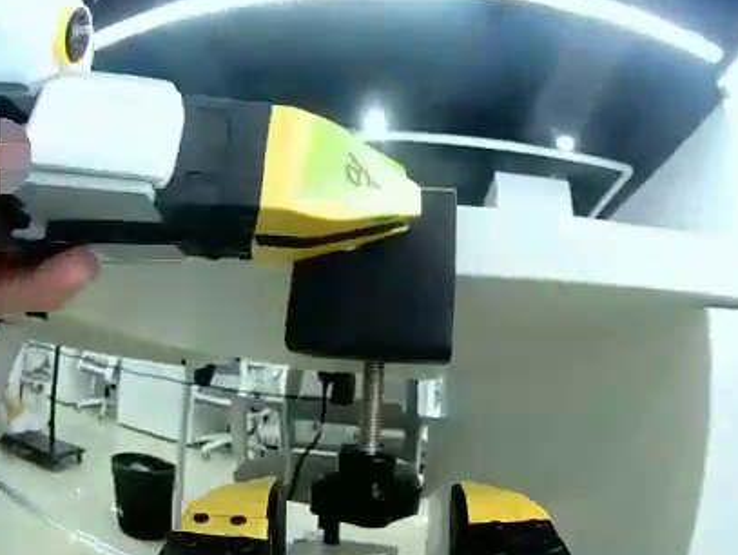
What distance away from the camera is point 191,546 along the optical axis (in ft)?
0.203

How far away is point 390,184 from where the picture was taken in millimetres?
93

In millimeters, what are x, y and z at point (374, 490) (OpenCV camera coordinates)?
(2, 65, 105)

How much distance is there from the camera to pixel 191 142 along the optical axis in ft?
0.212

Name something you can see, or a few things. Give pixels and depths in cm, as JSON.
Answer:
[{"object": "black bin", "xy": [145, 494], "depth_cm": 91.2}, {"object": "white desk", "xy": [592, 269], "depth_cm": 10.9}, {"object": "black knob", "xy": [363, 490], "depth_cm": 10.6}, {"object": "black clamp fixture", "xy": [374, 287], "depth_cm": 10.9}]

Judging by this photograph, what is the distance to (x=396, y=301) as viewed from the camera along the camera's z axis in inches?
4.24

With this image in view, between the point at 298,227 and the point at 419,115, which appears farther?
the point at 419,115

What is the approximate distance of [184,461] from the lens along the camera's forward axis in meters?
1.003

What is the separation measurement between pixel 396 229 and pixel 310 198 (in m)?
0.038

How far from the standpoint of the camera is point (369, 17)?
214.1cm

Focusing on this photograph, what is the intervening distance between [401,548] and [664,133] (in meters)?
3.670

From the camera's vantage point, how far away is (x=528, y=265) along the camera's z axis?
11.1cm

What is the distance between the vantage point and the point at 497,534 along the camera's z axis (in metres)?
0.070

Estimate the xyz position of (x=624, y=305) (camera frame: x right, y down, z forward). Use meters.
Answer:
(0.102, 0.010, 0.128)

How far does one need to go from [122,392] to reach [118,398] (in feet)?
0.223

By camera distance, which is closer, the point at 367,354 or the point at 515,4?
the point at 367,354

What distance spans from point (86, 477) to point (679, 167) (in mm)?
4433

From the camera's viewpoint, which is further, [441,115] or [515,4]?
[441,115]
